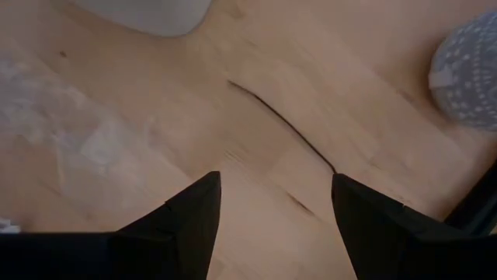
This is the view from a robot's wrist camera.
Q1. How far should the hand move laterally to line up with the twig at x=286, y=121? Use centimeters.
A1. 2.1cm right

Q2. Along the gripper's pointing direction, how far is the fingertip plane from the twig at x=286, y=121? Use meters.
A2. 0.129m

